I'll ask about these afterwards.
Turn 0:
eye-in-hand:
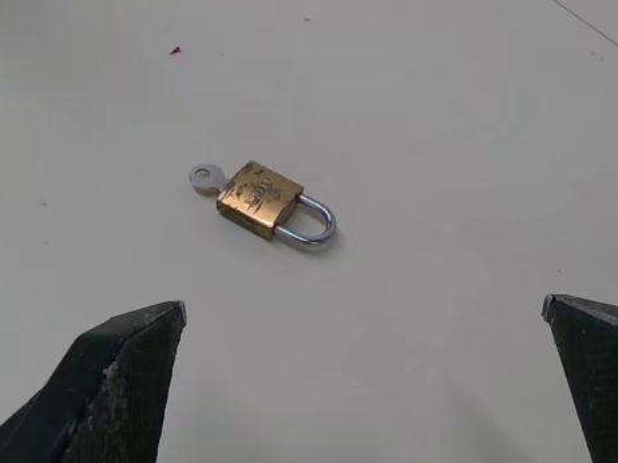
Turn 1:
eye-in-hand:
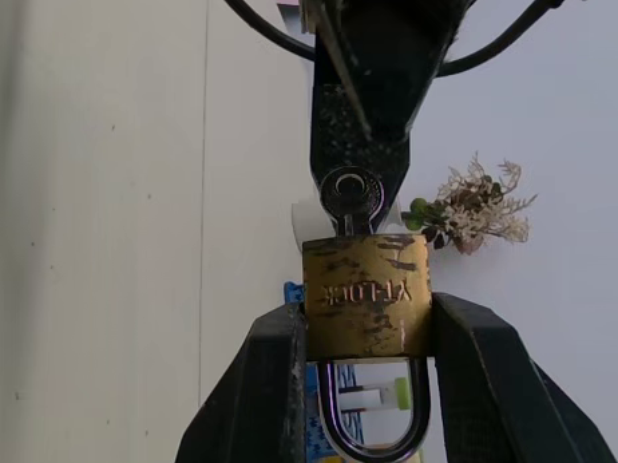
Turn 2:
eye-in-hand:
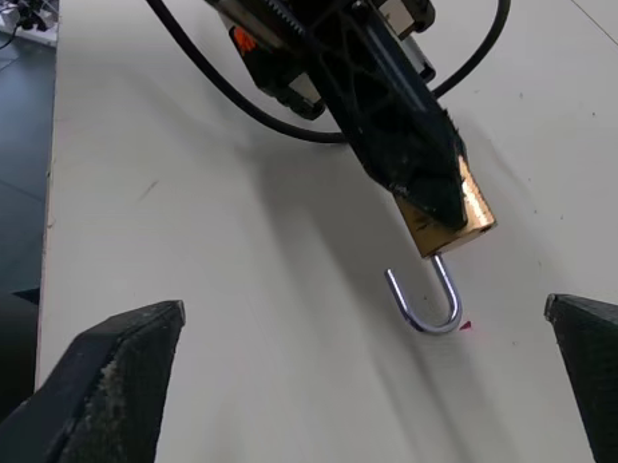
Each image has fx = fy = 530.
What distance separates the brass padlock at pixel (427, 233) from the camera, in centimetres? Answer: 16.8 centimeters
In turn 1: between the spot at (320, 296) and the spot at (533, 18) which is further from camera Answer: the spot at (533, 18)
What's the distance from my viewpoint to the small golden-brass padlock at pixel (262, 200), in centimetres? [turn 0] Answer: 19.2 centimeters
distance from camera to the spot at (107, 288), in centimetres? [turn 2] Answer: 21.6 centimeters
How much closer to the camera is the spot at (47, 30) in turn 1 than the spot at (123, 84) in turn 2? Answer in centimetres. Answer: 4.4 centimeters
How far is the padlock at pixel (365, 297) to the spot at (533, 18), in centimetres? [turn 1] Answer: 12.8 centimeters
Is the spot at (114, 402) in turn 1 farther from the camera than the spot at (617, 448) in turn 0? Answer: yep
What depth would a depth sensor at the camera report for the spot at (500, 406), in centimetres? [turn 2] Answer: 19.9 centimeters
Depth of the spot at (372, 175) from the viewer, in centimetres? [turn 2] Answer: 16.5 centimeters
